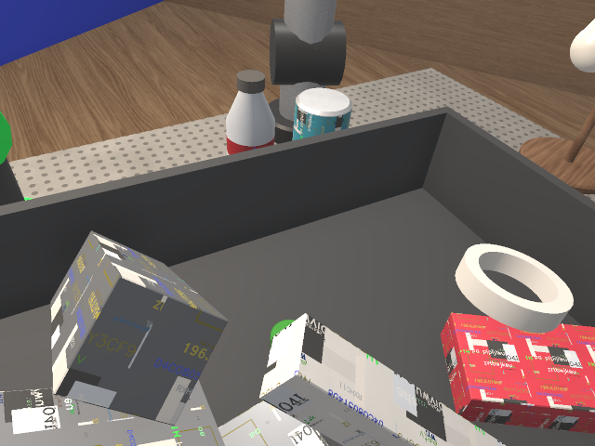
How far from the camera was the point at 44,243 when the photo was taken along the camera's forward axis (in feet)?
1.289

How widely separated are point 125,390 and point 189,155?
1.469 ft

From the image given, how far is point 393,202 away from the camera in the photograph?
0.599 meters

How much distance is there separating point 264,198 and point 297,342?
0.812ft

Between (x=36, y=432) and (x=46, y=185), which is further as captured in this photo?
(x=46, y=185)

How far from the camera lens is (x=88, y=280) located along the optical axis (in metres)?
0.301

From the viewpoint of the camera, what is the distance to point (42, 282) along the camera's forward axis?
0.417m

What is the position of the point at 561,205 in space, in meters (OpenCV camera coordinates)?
(0.267, -0.017, 0.451)

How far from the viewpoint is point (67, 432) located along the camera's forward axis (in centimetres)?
24.9

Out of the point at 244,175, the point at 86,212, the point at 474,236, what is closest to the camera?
the point at 86,212

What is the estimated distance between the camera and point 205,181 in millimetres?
436

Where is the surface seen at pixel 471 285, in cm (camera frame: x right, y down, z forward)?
(16.3, 5.9, 41.5)

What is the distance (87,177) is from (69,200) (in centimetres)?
23.5

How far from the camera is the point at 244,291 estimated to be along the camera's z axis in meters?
0.467

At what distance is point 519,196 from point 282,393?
14.51 inches

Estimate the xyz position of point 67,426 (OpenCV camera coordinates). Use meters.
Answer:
(-0.130, 0.115, 0.251)

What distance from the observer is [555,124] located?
2.503 metres

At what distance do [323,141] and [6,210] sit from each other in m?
0.300

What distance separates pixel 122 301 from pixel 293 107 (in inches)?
18.86

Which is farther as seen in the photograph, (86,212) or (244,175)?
(244,175)

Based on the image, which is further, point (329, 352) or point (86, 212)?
point (86, 212)

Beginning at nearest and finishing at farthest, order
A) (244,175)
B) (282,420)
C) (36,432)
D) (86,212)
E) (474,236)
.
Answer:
(36,432), (282,420), (86,212), (244,175), (474,236)

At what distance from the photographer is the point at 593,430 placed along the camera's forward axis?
376 mm
